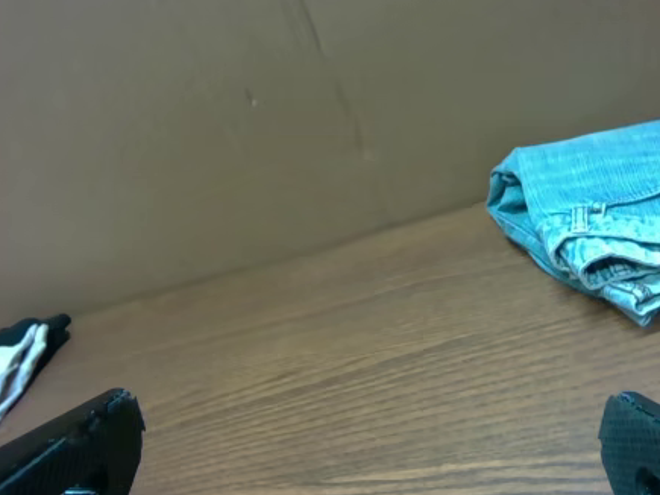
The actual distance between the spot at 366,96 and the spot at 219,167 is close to twenty-one centimetres.
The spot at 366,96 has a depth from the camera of fifty-six centimetres.
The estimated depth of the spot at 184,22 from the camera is fifty-five centimetres.
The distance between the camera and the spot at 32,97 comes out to sixty-four centimetres.
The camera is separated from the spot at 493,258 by forty-eight centimetres.
